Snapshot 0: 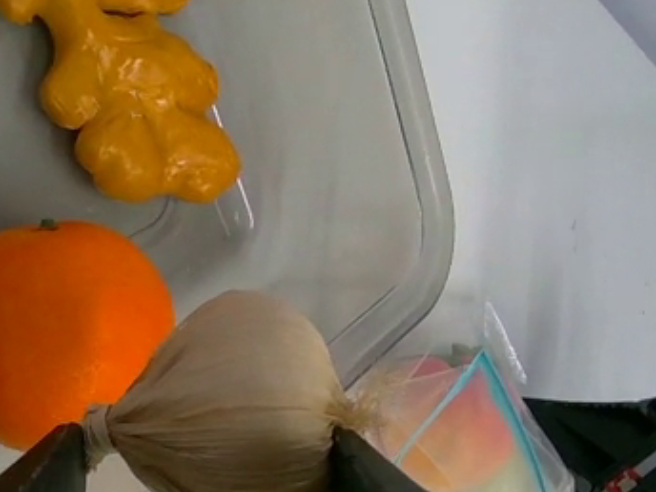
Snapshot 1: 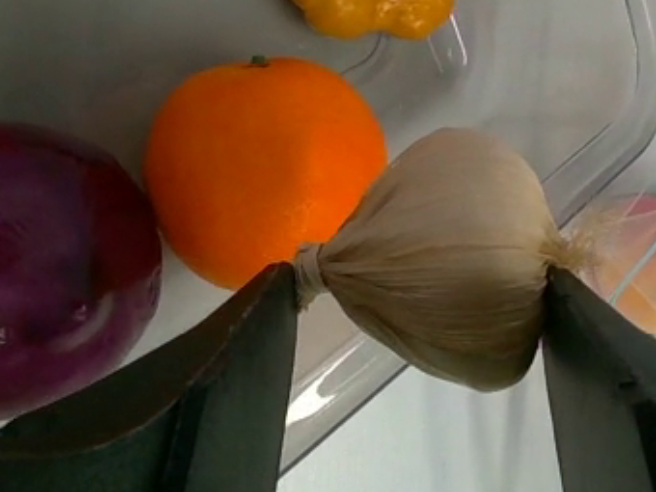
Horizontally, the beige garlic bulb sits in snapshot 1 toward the right.
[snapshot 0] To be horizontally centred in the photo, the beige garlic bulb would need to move right.
